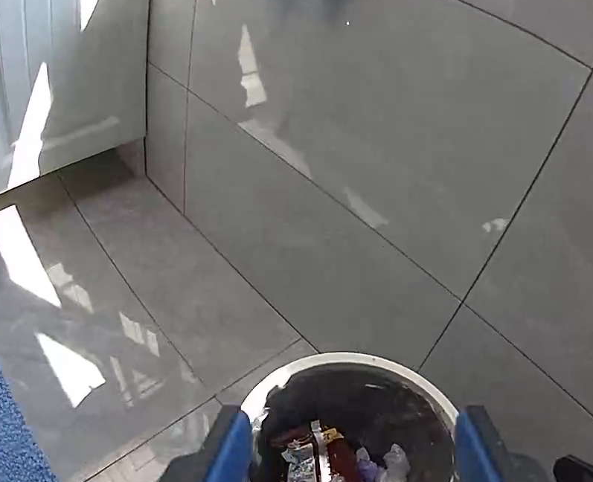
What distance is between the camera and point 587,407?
410 millimetres

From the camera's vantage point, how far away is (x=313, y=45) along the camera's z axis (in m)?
0.530

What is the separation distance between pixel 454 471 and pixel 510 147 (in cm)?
32.9

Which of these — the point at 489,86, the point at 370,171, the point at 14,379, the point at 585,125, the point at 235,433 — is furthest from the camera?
the point at 14,379

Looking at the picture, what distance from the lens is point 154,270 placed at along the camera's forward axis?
2.882ft

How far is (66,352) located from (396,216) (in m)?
0.595

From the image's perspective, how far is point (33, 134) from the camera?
792mm

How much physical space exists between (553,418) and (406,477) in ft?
0.636

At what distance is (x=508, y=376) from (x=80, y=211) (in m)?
0.918

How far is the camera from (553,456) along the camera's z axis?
0.467 m

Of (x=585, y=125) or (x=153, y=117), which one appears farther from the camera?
(x=153, y=117)

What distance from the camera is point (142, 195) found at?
103.5 centimetres

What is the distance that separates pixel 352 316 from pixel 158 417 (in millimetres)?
346

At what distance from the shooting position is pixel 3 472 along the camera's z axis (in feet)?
0.501

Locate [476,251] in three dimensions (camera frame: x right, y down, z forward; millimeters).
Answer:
(193, 8, 466)

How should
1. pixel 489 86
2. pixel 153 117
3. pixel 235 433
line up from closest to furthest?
pixel 235 433, pixel 489 86, pixel 153 117

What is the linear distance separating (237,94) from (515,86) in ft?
1.446

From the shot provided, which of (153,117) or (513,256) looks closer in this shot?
(513,256)

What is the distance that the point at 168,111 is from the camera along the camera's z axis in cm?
88.3

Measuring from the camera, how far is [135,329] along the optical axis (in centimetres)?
77.3

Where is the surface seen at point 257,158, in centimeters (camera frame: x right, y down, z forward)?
(-6.3, -13.1, 71.3)

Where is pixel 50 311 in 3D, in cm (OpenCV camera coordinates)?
(-46.7, 11.8, 76.7)

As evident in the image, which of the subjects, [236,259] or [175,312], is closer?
[175,312]
